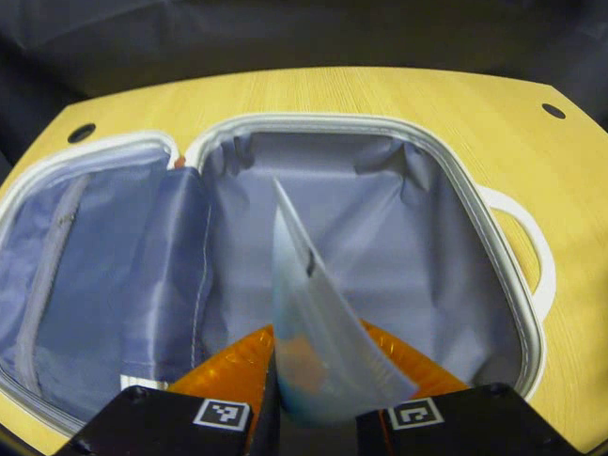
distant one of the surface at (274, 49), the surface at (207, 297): the surface at (274, 49)
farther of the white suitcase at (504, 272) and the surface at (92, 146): the surface at (92, 146)
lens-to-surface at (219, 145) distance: 22.3 cm
